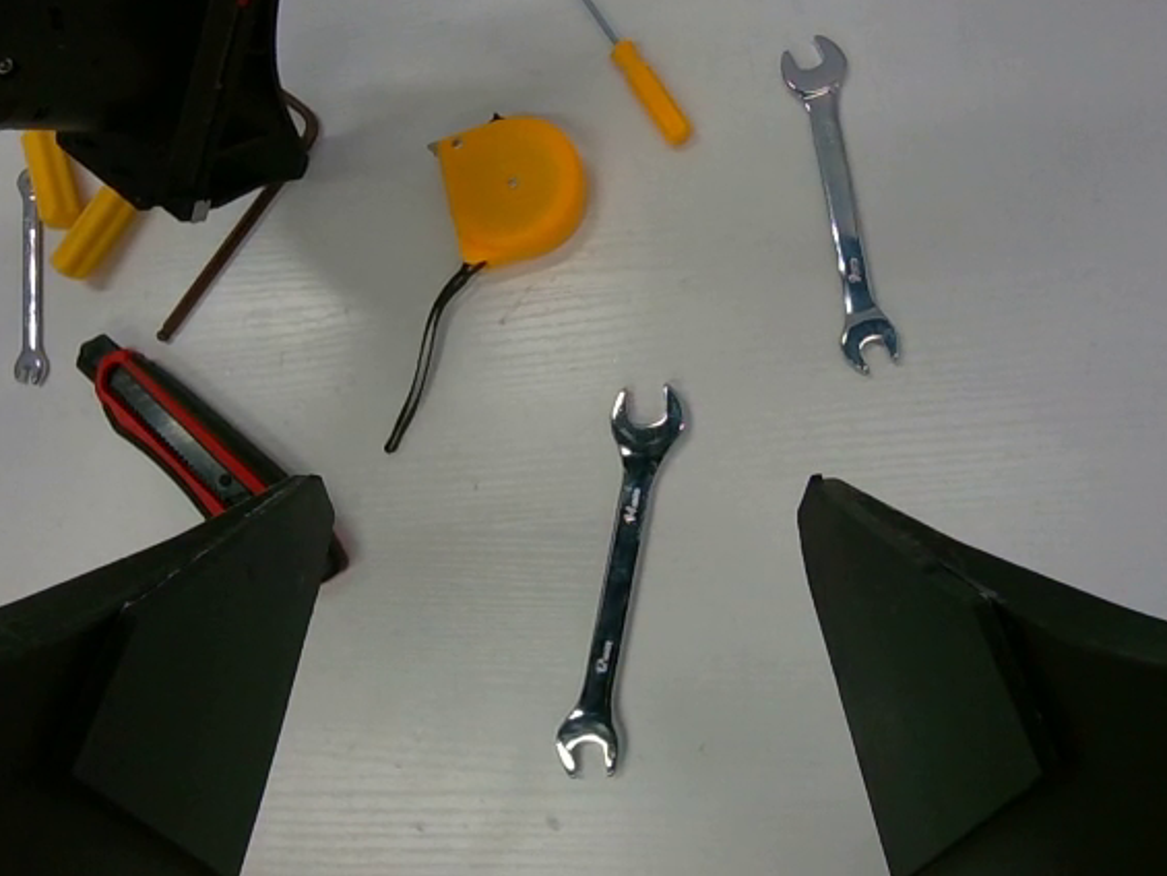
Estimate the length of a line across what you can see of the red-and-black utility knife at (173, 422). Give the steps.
Actual span ~ 3.1 cm
Opposite edges: (147, 453), (196, 397)
Apparent span = sqrt((196 - 147)**2 + (453 - 397)**2) = 74 px
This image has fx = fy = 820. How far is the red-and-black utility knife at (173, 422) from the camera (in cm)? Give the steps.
Distance = focal length * actual span / apparent span = 820 * 3.1 / 74 = 34.4 cm
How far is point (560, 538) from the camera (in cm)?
31.8
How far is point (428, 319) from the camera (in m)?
0.339
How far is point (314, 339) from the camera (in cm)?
35.4
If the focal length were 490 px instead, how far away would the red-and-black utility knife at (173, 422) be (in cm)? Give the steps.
Distance = focal length * actual span / apparent span = 490 * 3.1 / 74 = 20.5 cm
